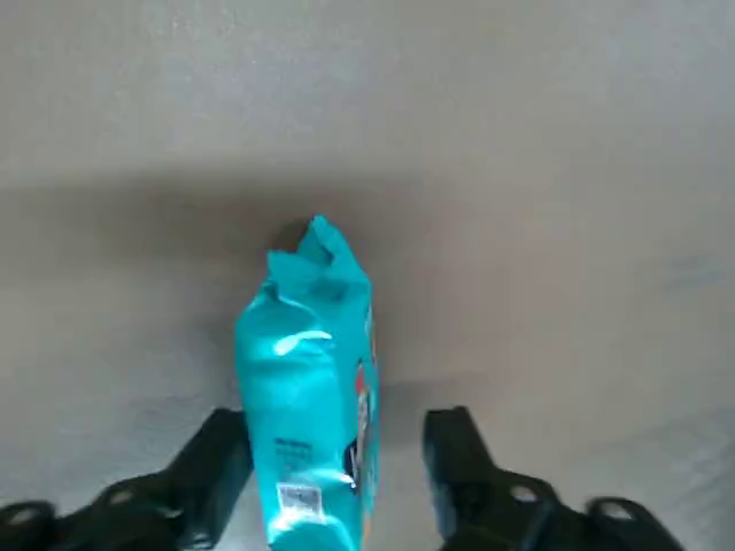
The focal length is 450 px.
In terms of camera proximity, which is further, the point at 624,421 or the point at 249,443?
the point at 624,421

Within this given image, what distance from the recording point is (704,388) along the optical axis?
0.791ft

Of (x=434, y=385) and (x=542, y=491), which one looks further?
(x=434, y=385)

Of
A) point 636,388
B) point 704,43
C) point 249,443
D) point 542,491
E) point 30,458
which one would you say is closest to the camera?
point 542,491

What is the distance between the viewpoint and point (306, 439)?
5.02 inches

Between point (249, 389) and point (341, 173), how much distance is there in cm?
7.8

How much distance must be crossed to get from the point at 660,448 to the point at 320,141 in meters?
0.247

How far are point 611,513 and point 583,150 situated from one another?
13.9 cm

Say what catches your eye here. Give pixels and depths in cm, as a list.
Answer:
- potato chips (307,379): 12.1 cm

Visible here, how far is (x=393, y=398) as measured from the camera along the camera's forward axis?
0.615ft

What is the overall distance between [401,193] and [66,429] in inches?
5.73

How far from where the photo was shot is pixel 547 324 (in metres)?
0.199

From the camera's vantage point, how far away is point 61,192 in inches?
5.26

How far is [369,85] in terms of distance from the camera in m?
0.149

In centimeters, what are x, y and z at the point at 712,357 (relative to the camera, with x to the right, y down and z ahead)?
(18.3, 4.1, 23.5)

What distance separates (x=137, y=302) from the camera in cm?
14.9

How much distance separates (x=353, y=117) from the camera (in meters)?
0.150

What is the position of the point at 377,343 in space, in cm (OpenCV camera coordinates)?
(0.2, 2.5, 17.8)
